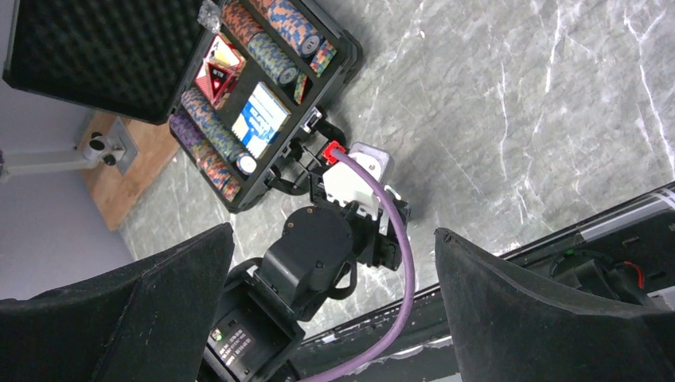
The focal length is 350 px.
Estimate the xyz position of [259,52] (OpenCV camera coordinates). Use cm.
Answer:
(-11.1, -18.2, 45.5)

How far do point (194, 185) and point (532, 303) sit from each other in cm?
70.3

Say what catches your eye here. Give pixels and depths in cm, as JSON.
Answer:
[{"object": "red triangle", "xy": [216, 78], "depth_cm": 50.9}, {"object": "card deck", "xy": [261, 119], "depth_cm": 48.7}]

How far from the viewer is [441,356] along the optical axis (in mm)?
485

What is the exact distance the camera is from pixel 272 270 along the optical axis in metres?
0.258

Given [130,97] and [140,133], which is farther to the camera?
[140,133]

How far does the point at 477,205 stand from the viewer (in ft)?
1.395

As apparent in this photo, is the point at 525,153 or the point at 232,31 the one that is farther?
the point at 232,31

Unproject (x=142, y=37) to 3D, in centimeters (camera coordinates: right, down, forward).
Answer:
(-29.9, -22.6, 50.9)

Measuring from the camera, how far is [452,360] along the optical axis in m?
0.478

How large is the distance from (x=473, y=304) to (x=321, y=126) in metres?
0.390

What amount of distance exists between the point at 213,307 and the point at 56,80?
56.6 cm

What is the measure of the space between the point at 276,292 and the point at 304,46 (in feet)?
1.021

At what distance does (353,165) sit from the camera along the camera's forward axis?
303 millimetres

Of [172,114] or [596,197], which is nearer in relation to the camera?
[596,197]

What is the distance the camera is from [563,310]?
0.062 m

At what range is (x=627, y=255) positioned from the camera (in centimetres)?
35.2

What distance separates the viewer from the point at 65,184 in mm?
877
